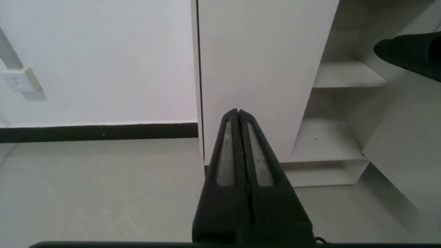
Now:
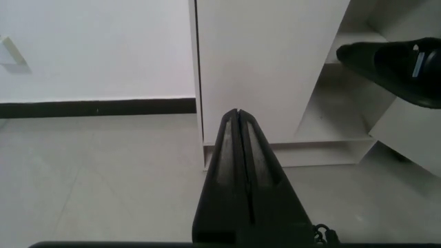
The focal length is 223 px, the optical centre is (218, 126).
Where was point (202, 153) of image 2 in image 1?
[203, 173]
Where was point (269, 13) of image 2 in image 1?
[261, 44]
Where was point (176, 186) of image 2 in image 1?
[177, 206]
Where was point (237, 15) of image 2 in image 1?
[234, 46]
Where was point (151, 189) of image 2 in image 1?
[153, 210]
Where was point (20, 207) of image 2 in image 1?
[23, 228]
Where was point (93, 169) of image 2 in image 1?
[97, 190]
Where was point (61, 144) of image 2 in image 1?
[67, 166]
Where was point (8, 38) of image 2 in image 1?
[30, 68]
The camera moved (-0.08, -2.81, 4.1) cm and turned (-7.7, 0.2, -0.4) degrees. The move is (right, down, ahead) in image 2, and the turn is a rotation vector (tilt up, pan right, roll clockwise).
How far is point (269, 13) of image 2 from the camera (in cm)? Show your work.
Same point in image 1: (261, 44)
Lens distortion: small
Corrected for the turn = (261, 44) rotated by (7.7, -0.2, 0.4) degrees = (264, 8)
Shift in x = 264 − 269 = -5 px, too small to triangulate
Estimated depth ≈ 38.1 cm
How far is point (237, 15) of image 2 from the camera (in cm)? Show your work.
Same point in image 1: (234, 46)
Lens distortion: small
Corrected for the turn = (234, 46) rotated by (7.7, -0.2, 0.4) degrees = (235, 10)
Shift in y = 10 − 15 = -5 px, too small to triangulate
Estimated depth ≈ 37.9 cm
